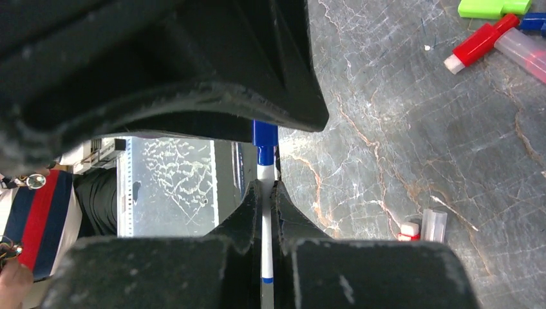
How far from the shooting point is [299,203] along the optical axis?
0.285m

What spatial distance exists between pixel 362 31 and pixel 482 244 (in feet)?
0.610

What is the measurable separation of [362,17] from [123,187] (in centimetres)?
65.4

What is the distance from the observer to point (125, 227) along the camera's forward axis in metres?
0.653

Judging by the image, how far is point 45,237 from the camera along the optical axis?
2.698ft

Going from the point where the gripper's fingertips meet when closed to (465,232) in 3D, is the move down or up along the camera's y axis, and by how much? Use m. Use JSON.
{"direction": "down", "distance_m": 0.034}

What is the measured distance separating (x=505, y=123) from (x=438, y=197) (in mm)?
62

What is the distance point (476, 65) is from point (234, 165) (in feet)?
0.868

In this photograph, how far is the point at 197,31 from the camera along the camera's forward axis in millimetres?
60

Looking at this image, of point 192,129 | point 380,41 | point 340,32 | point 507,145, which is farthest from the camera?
point 340,32

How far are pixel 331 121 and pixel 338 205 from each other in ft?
0.257

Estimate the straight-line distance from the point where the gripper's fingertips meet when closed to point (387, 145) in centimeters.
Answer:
12.2

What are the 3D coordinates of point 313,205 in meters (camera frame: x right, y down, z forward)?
(0.041, 0.048, 0.272)

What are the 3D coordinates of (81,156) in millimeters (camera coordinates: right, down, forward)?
(-574, 4, 834)

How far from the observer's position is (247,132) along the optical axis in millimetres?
160

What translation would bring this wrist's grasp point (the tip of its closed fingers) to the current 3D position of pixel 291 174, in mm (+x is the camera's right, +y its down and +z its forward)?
(22, 3, 146)

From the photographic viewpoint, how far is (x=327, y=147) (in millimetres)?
263

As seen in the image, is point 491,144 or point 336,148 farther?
point 336,148

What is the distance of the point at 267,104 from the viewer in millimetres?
86

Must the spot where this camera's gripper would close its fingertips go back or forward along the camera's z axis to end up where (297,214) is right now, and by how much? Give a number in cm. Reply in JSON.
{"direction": "back", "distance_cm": 5.2}

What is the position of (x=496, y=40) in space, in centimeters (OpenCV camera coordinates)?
(13.7, -7.0, 16.8)

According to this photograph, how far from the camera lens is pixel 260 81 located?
84mm

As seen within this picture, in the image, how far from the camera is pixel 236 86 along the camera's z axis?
7.0 centimetres

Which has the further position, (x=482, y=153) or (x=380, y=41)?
(x=380, y=41)

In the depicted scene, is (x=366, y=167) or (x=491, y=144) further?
(x=366, y=167)

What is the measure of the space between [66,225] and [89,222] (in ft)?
0.207

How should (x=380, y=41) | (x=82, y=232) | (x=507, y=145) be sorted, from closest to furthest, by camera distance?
(x=507, y=145)
(x=380, y=41)
(x=82, y=232)
